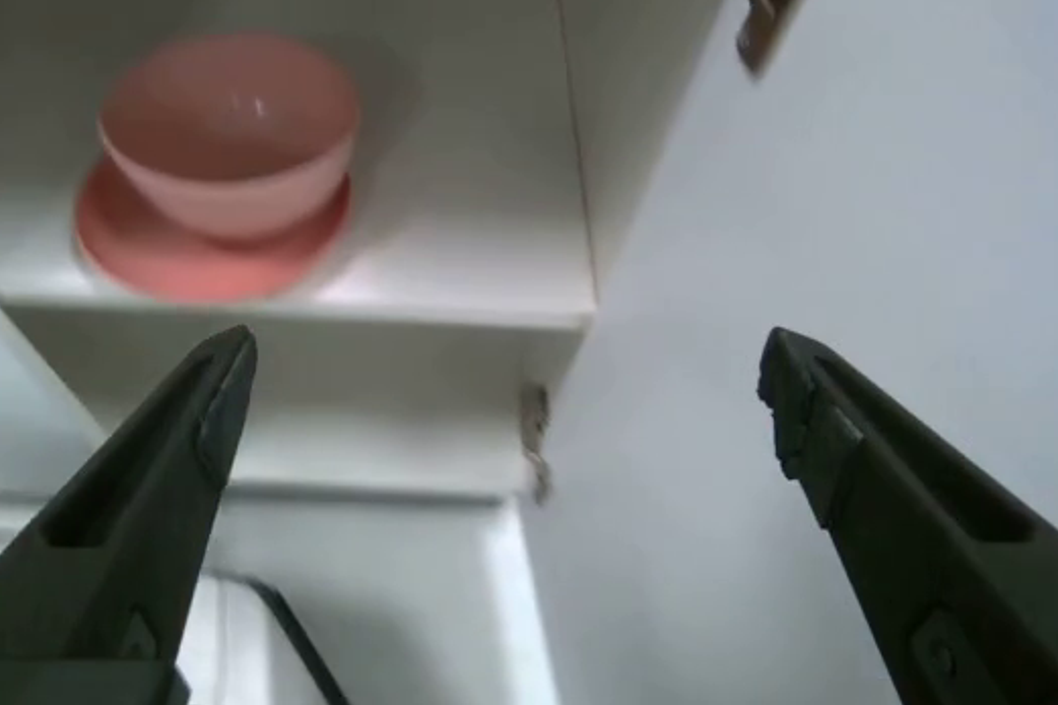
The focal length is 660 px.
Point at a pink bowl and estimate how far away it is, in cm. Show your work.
Location: (232, 116)
Edge pixels: (112, 92), (345, 170)
Apparent size = √((345 − 112)² + (170 − 92)²) = 246 px
Real size ≈ 14.5 cm
Distance = focal length × real size / apparent size = 660 × 14.5 / 246 = 38.9 cm
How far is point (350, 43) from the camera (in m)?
0.532
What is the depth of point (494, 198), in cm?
45.9
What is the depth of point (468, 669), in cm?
69.3
